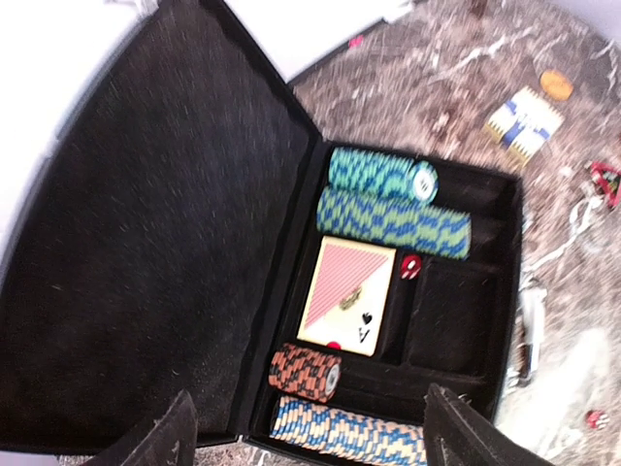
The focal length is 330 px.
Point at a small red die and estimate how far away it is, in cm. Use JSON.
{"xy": [409, 267], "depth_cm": 28.2}
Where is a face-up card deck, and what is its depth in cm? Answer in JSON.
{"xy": [347, 291], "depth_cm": 27.6}
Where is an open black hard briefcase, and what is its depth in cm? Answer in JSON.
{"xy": [165, 252], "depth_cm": 18.9}
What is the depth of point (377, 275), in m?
0.277
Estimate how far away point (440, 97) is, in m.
0.362
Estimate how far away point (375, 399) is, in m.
0.257
